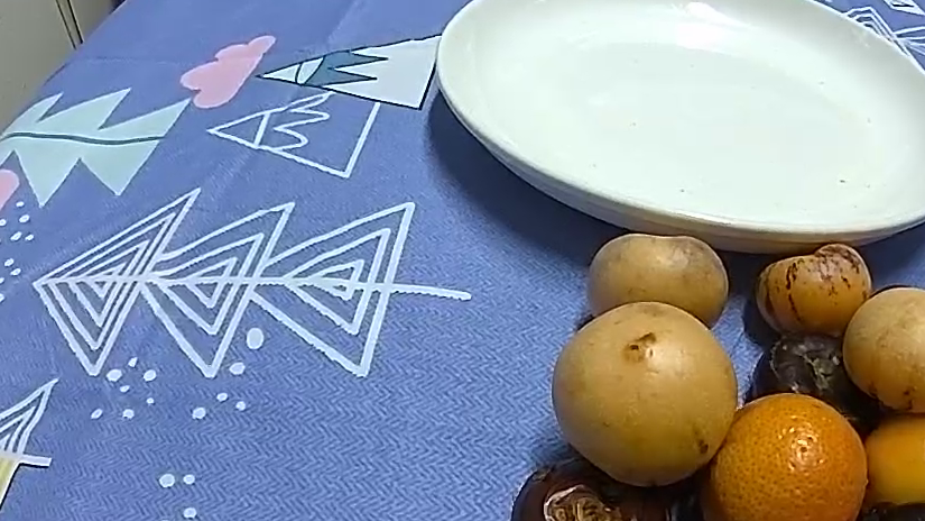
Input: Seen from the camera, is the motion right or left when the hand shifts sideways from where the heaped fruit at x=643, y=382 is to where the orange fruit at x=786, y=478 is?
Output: right
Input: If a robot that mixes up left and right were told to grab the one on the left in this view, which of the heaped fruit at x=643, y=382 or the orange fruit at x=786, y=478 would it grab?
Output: the orange fruit
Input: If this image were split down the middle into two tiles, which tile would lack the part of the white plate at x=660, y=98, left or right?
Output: left
